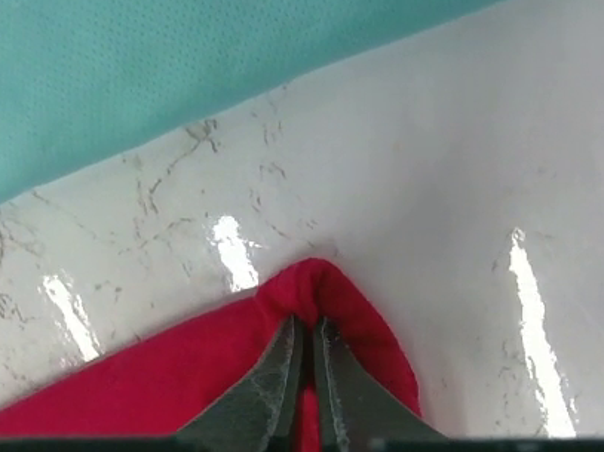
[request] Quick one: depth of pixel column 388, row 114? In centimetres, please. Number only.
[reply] 13.6
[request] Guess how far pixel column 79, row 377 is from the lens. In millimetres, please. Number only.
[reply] 174
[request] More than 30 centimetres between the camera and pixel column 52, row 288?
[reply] No.
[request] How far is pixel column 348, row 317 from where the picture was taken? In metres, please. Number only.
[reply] 0.147
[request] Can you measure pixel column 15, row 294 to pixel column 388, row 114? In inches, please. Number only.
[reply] 4.8
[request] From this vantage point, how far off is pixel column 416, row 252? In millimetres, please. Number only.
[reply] 142
